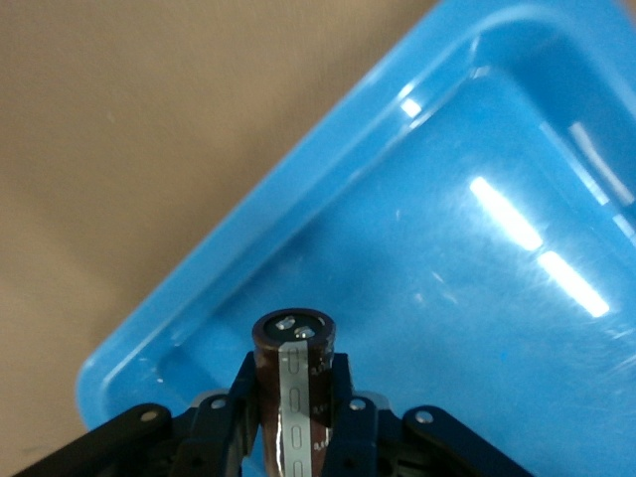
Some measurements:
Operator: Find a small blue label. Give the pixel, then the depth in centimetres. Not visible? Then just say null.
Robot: null
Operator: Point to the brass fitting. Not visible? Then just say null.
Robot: null
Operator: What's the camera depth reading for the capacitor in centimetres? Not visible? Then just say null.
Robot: The image puts the capacitor at a depth of 12.8 cm.
